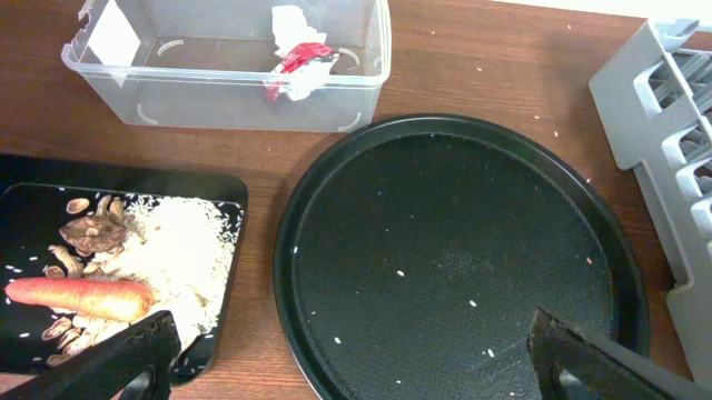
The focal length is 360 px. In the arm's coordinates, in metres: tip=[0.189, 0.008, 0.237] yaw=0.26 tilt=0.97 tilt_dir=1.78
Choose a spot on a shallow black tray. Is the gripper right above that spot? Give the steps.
Shallow black tray: pixel (217, 186)
Spot straight below the gripper: (334, 377)
Gap right in the image ≈ -0.129 m
Gap up in the image ≈ 0.177 m
Image right, in the arm's axes = (cos(yaw), sin(yaw)) = (cos(0.26), sin(0.26)) = (0.966, 0.257)
Image up, in the arm's axes = (-sin(yaw), cos(yaw)) = (-0.257, 0.966)
Move = gap right * image right + gap up * image up = -0.129 * (0.966, 0.257) + 0.177 * (-0.257, 0.966) = (-0.170, 0.138) m
New position = tip + move = (0.189, 0.008) + (-0.170, 0.138) = (0.019, 0.146) m
Distance to move = sqrt((-0.170)^2 + 0.138^2) = 0.219 m
Lined up (within 0.02 m)? 0.219 >= 0.02, so no
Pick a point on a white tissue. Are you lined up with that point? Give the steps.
White tissue: pixel (292, 22)
Spot straight below the gripper: (334, 377)
Gap right in the image ≈ -0.069 m
Gap up in the image ≈ 0.394 m
Image right, in the arm's axes = (cos(yaw), sin(yaw)) = (cos(0.26), sin(0.26)) = (0.966, 0.257)
Image up, in the arm's axes = (-sin(yaw), cos(yaw)) = (-0.257, 0.966)
Move = gap right * image right + gap up * image up = -0.069 * (0.966, 0.257) + 0.394 * (-0.257, 0.966) = (-0.168, 0.363) m
New position = tip + move = (0.189, 0.008) + (-0.168, 0.363) = (0.021, 0.371) m
Distance to move = sqrt((-0.168)^2 + 0.363^2) = 0.400 m
Lined up (within 0.02 m)? 0.400 >= 0.02, so no
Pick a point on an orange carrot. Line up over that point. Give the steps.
Orange carrot: pixel (77, 295)
Spot straight below the gripper: (334, 377)
Gap right in the image ≈ -0.219 m
Gap up in the image ≈ 0.058 m
Image right, in the arm's axes = (cos(yaw), sin(yaw)) = (cos(0.26), sin(0.26)) = (0.966, 0.257)
Image up, in the arm's axes = (-sin(yaw), cos(yaw)) = (-0.257, 0.966)
Move = gap right * image right + gap up * image up = -0.219 * (0.966, 0.257) + 0.058 * (-0.257, 0.966) = (-0.226, 0.000) m
New position = tip + move = (0.189, 0.008) + (-0.226, 0.000) = (-0.037, 0.008) m
Distance to move = sqrt((-0.226)^2 + 0.000^2) = 0.226 m
Lined up before the move (within 0.02 m)? 0.226 >= 0.02, so no
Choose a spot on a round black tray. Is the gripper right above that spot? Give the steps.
Round black tray: pixel (467, 245)
Spot straight below the gripper: (334, 377)
Gap right in the image ≈ 0.134 m
Gap up in the image ≈ 0.128 m
Image right, in the arm's axes = (cos(yaw), sin(yaw)) = (cos(0.26), sin(0.26)) = (0.966, 0.257)
Image up, in the arm's axes = (-sin(yaw), cos(yaw)) = (-0.257, 0.966)
Move = gap right * image right + gap up * image up = 0.134 * (0.966, 0.257) + 0.128 * (-0.257, 0.966) = (0.097, 0.158) m
New position = tip + move = (0.189, 0.008) + (0.097, 0.158) = (0.286, 0.166) m
Distance to move = sqrt(0.097^2 + 0.158^2) = 0.185 m
Lined up (within 0.02 m)? 0.185 >= 0.02, so no
